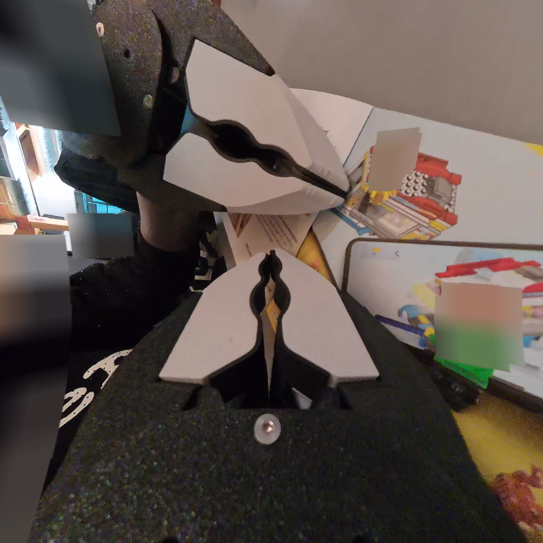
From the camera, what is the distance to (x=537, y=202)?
0.056 metres

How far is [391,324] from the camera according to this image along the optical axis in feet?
0.283

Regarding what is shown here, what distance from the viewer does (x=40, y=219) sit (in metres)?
4.261

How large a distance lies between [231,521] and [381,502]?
2.6 centimetres

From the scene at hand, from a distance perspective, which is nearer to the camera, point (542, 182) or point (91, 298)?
point (542, 182)

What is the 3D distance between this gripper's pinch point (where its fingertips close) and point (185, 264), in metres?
0.196

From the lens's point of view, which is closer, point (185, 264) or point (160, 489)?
point (160, 489)

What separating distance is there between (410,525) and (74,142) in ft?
3.491

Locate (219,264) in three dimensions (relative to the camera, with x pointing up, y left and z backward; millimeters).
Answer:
(10, 75, -327)

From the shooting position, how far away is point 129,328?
0.305m

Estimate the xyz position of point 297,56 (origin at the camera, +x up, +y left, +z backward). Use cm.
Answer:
(14.5, -1.7, -15.4)

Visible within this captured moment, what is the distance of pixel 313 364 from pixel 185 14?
151 millimetres

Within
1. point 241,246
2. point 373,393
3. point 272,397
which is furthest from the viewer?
point 241,246

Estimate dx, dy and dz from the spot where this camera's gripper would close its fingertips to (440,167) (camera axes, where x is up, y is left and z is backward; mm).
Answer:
(25, -57, 68)

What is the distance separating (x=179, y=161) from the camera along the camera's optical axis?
0.116 m

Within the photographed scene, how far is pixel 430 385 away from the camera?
0.201ft

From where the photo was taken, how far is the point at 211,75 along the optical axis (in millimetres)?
101

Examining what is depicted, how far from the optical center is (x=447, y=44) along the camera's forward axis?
0.076 m

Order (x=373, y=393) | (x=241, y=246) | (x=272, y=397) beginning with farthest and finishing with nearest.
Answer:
(x=241, y=246) → (x=272, y=397) → (x=373, y=393)

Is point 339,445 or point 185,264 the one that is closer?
point 339,445

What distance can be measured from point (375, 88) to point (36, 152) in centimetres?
668.1

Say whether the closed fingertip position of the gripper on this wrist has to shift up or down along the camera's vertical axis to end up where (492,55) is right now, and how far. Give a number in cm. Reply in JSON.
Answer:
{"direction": "up", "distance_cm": 5.3}

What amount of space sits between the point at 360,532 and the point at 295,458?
1.4 centimetres

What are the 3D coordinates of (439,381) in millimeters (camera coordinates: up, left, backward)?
(-35, -53, -72)

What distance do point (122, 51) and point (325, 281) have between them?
145 mm

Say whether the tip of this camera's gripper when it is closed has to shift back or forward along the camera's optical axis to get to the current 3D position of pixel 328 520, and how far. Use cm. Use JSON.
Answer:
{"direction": "back", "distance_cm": 10.6}

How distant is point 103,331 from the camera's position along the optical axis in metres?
0.288
